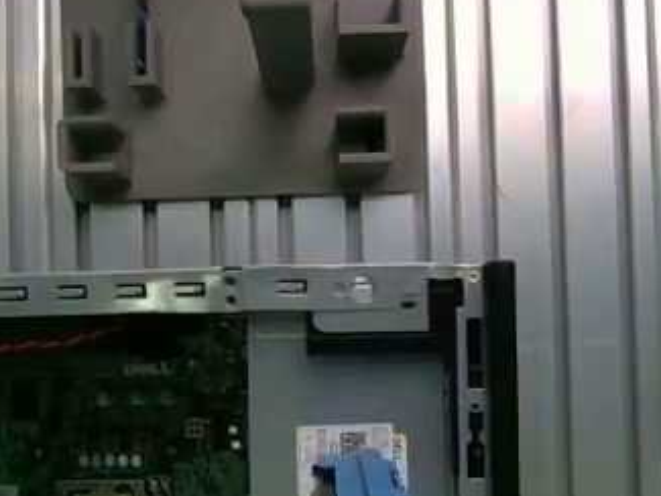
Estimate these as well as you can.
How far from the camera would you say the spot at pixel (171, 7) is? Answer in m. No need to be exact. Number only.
0.47
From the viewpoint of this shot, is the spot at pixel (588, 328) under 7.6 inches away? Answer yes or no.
No.
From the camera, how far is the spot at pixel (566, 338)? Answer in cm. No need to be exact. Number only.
47
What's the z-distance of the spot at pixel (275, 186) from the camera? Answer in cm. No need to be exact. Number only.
47
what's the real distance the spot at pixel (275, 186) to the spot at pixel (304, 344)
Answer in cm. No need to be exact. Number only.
17
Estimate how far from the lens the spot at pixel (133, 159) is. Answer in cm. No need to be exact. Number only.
47
